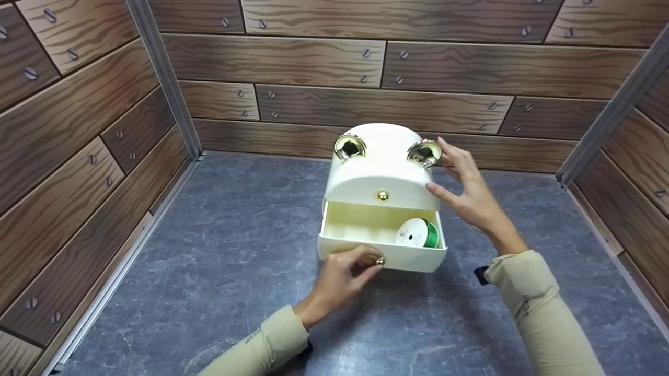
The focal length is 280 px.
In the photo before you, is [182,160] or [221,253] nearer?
[221,253]

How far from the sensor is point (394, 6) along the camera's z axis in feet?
2.095

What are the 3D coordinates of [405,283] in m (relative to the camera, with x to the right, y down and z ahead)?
(0.178, 0.221, 0.618)

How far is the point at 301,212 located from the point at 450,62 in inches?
21.02

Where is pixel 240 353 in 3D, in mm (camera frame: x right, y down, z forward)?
(-124, 255, 421)

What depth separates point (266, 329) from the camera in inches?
17.06

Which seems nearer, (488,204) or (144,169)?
(488,204)

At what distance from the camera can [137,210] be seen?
0.751m

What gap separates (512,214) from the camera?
754mm

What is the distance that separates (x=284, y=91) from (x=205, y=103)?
254mm

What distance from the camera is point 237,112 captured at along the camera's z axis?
2.874 ft

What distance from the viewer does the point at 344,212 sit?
635 mm

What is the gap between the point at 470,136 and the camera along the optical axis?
845mm

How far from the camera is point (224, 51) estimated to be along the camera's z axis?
75.3 cm

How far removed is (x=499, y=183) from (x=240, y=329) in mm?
788

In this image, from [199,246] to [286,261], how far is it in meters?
0.220

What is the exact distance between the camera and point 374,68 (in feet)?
2.420

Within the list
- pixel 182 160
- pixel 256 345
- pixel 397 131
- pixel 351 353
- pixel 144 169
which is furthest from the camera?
pixel 182 160

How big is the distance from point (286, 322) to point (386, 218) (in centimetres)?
30.2

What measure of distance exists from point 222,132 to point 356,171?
0.576 m

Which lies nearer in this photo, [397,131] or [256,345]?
[256,345]

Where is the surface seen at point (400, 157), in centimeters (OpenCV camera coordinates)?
(14.5, -4.6, 53.4)

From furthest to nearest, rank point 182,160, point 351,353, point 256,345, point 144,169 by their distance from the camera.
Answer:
1. point 182,160
2. point 144,169
3. point 351,353
4. point 256,345
